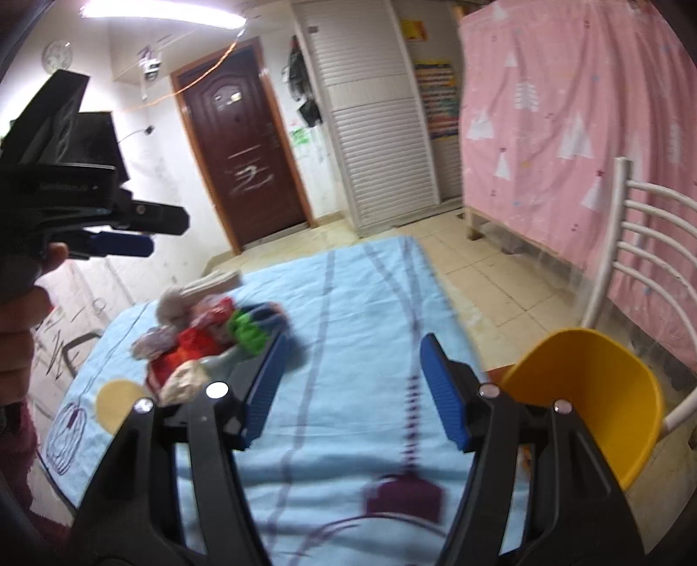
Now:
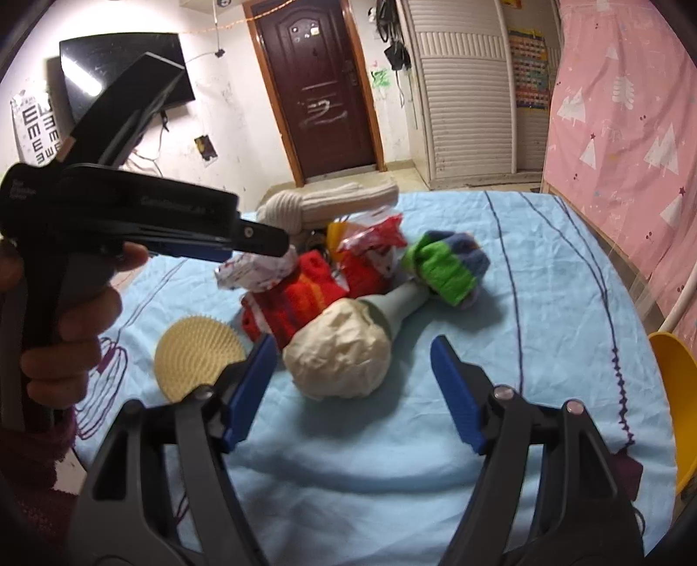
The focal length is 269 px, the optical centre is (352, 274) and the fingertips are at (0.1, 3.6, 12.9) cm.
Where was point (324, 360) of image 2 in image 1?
[172, 397]
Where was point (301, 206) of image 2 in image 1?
[180, 295]
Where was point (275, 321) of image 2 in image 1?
[160, 378]
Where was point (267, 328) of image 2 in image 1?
[155, 383]
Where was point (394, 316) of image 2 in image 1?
[217, 368]
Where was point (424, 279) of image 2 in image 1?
[239, 341]
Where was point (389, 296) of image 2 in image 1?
[221, 355]
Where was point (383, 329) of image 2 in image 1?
[210, 378]
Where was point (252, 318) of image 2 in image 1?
[149, 378]
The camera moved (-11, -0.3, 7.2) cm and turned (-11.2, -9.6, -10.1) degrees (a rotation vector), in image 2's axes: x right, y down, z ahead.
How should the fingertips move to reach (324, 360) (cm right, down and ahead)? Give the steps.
In image 1: (172, 397)
Lens distortion: too large to triangulate
Depth by eye ≈ 12.4 cm
Right of the camera = (x − centre x) × depth / focal length = (324 − 352) × 12.4 / 269 = -1.3 cm
Down from the camera = (y − centre y) × depth / focal length = (360 − 274) × 12.4 / 269 = 4.0 cm
Offset = (right, down, depth) − fingertips = (-1.3, 4.0, 12.4) − (0.1, 3.6, 12.9) = (-1.4, 0.4, -0.5) cm
Between the fingers? yes
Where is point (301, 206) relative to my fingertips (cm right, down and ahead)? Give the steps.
In image 1: (180, 295)
Lens distortion: too large to triangulate
Depth by eye ≈ 23.3 cm
Right of the camera ≈ -4.6 cm
Down from the camera ≈ -6.1 cm
Offset = (right, down, depth) − fingertips = (-4.6, -6.1, 23.3) − (0.1, 3.6, 12.9) = (-4.7, -9.7, 10.4) cm
Between the fingers? no
